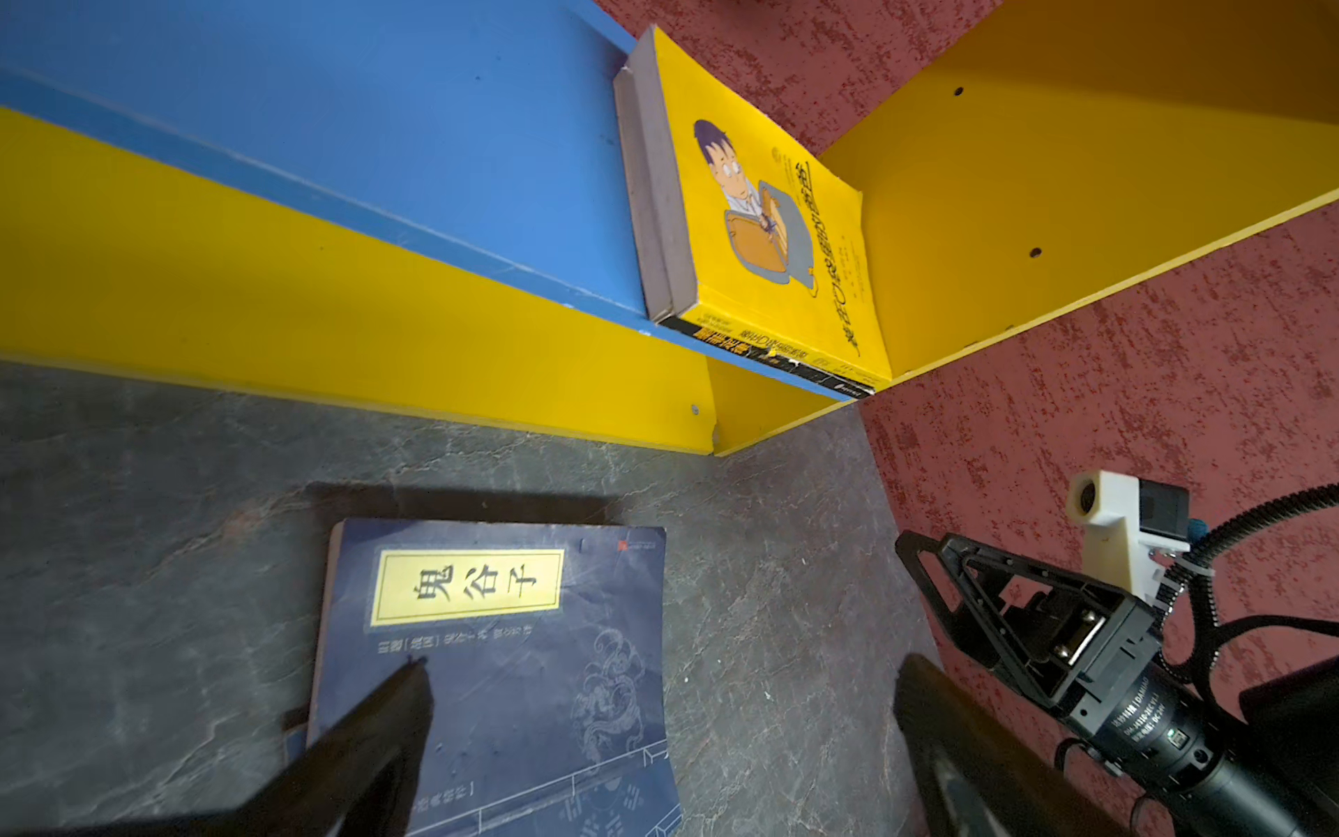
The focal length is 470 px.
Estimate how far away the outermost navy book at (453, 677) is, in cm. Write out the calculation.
Real size ≈ 18.6 cm
Edges: (315, 677), (661, 677)
Size in the image = 661 - 315 = 346 px
Distance = focal length × real size / size in the image = 470 × 18.6 / 346 = 25.3 cm
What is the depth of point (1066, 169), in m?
0.276
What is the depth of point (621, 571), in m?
0.295
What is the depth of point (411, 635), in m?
0.216
